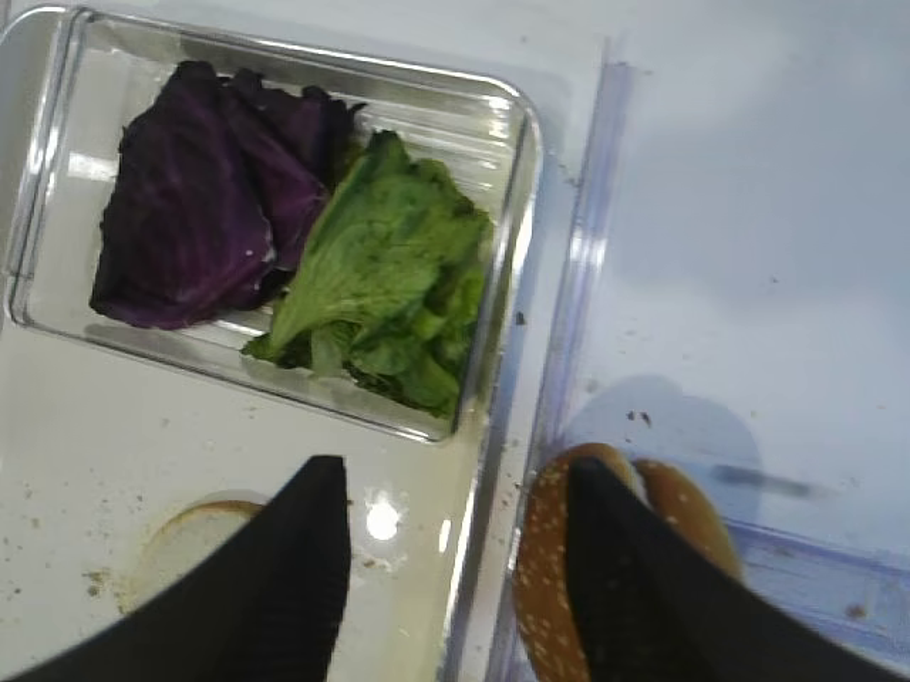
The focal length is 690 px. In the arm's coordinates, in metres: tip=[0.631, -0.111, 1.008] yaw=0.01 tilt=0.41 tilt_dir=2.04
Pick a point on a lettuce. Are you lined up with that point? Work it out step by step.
Lettuce: at (386, 272)
Spot straight below the gripper: (534, 389)
Offset right in the image ~ -0.058 m
Offset up in the image ~ 0.050 m
Image right, in the arm's axes = (cos(yaw), sin(yaw)) = (cos(0.01), sin(0.01)) = (1.000, 0.010)
Image up, in the arm's axes = (-sin(yaw), cos(yaw)) = (-0.010, 1.000)
Move = offset right * image right + offset up * image up = -0.058 * (1.000, 0.010) + 0.050 * (-0.010, 1.000) = (-0.059, 0.049) m
New position = tip + move = (0.631, -0.111) + (-0.059, 0.049) = (0.572, -0.062) m
Length of the move = sqrt((-0.059)**2 + 0.049**2) = 0.077 m
Lined up (within 0.02 m)? 0.077 >= 0.02, so no
